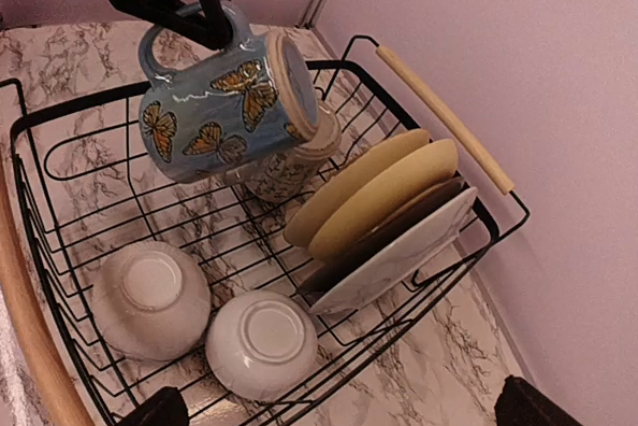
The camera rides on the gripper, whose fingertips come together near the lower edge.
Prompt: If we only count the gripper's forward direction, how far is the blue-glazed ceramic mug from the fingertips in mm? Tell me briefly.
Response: Still 166 mm.

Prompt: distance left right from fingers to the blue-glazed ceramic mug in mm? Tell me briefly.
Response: 66 mm to the left, more or less.

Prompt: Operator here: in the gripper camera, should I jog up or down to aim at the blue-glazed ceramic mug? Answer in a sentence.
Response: Move up in the image.

